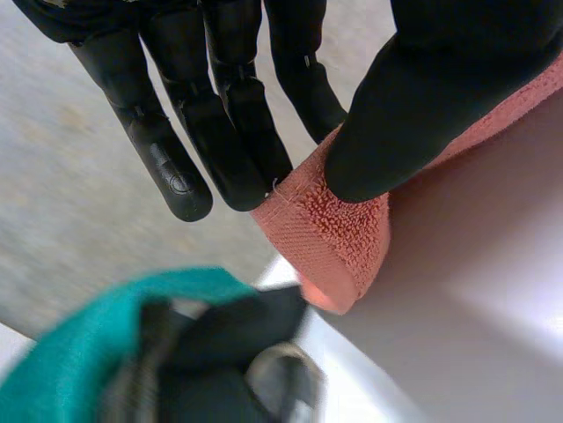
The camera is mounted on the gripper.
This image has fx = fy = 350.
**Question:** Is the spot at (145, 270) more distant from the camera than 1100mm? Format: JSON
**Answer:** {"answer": false}

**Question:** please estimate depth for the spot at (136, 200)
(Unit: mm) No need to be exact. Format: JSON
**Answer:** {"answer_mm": 571}

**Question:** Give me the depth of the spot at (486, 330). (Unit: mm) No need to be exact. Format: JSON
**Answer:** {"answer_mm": 216}

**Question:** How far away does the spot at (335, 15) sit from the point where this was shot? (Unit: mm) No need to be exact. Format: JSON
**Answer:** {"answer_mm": 622}

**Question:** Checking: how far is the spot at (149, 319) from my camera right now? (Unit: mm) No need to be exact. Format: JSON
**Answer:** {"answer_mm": 293}

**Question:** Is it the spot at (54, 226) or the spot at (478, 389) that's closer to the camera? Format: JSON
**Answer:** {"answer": "spot at (478, 389)"}

